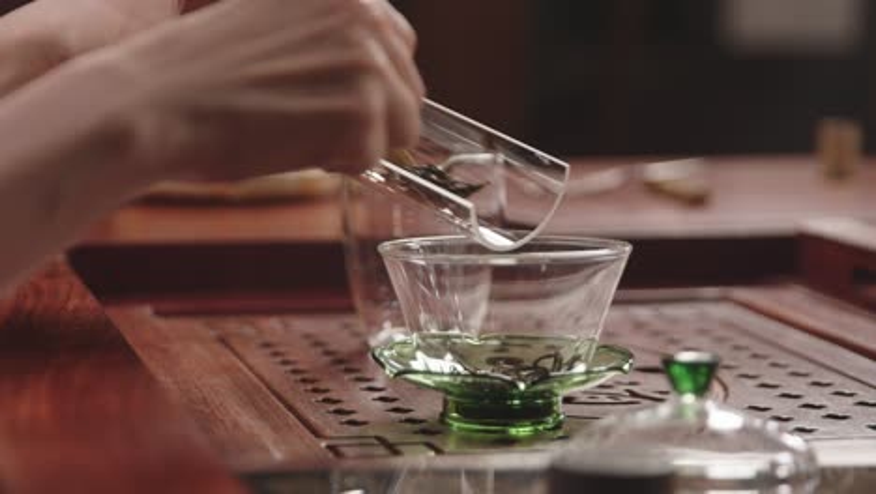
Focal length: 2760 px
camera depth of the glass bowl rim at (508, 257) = 108.9 cm
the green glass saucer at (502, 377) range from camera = 105.5 cm
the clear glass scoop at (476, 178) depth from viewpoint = 118.0 cm
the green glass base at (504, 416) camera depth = 106.2 cm
